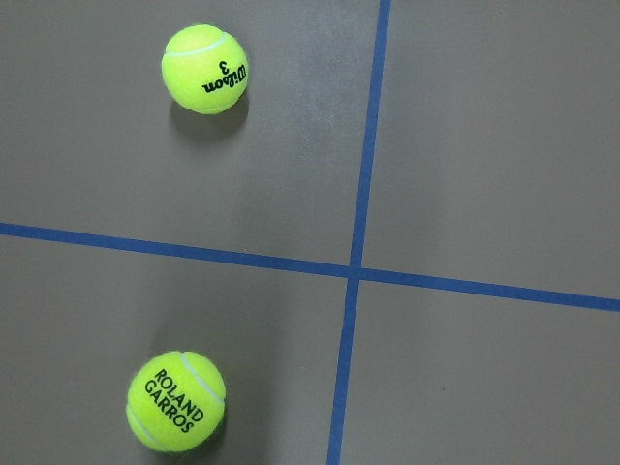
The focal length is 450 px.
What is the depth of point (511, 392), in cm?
36.4
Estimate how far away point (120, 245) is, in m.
0.381
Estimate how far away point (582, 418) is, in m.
0.361
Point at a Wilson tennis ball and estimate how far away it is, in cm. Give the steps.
Pixel: (205, 68)
Endpoints: (165, 49), (244, 89)
Span in pixels = √((244 - 165)² + (89 - 49)²) = 89 px
Actual span ≈ 6.6 cm
Distance = focal length · actual span / span in pixels = 450 · 6.6 / 89 = 33.4 cm
